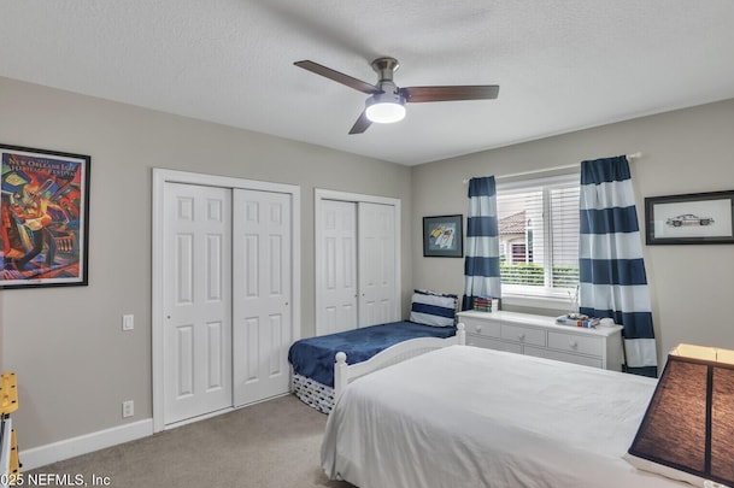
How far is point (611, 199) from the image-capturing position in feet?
11.6

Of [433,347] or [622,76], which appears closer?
[622,76]

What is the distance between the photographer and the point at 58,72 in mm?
2564

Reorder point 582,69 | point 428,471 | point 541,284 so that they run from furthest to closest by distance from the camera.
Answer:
point 541,284 → point 582,69 → point 428,471

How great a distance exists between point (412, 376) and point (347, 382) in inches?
22.7

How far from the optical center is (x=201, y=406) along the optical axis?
3434 millimetres

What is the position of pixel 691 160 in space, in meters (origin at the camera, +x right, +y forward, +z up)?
(2.55, 3.19, 0.65)

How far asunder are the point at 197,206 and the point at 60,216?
952 mm

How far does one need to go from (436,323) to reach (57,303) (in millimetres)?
3494

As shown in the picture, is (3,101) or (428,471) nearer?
(428,471)

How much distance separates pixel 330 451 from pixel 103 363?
184 centimetres

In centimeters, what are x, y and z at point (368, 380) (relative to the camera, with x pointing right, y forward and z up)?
(1, 242, -82)

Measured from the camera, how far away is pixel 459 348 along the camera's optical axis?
3056 mm

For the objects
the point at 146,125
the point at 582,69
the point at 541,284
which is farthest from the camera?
the point at 541,284

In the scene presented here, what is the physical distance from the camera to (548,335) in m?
3.52

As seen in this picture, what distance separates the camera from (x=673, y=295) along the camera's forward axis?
3269mm

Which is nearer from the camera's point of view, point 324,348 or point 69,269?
point 69,269

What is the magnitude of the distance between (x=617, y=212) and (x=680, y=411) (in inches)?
113

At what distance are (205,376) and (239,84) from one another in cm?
240

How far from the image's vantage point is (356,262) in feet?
15.4

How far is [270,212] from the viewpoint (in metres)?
3.92

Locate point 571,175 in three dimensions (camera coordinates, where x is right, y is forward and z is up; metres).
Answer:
(1.96, 3.87, 0.66)

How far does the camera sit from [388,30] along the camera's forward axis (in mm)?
2131
